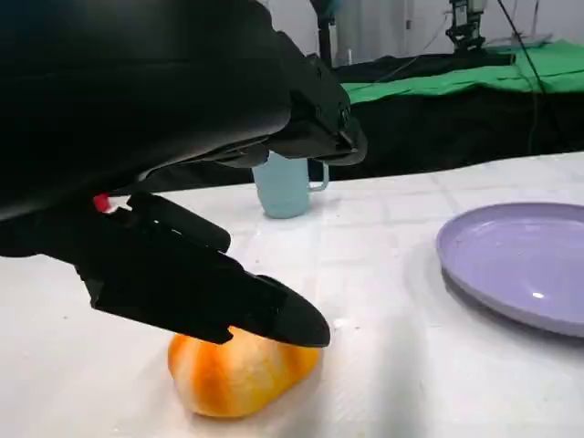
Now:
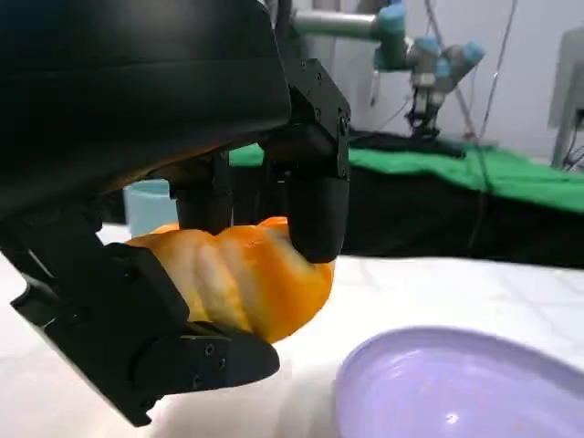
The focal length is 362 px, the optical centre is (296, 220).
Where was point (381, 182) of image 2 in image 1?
[434, 105]
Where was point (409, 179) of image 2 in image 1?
[460, 96]
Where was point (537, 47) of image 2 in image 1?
out of view
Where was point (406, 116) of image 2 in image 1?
[447, 32]
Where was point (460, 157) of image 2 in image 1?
[508, 63]
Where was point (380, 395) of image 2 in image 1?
[467, 252]
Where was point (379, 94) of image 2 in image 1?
[414, 15]
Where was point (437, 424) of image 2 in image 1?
[512, 262]
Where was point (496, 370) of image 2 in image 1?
[555, 225]
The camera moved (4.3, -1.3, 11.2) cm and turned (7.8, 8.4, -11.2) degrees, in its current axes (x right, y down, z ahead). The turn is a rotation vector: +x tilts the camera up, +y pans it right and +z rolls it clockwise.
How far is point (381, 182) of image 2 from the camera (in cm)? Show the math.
In image 1: (434, 105)
Lens distortion: small
Corrected for the turn = (434, 105) rotated by (-7.8, -8.4, 11.2) degrees = (387, 183)
Disparity in x = 387 - 381 = 6 px, too small to triangulate
Estimated depth ~ 76.5 cm
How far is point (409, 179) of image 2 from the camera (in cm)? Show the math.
In image 1: (460, 96)
Lens distortion: small
Corrected for the turn = (460, 96) rotated by (-7.8, -8.4, 11.2) degrees = (410, 180)
Disparity in x = 410 - 409 = 1 px, too small to triangulate
Estimated depth ~ 75.7 cm
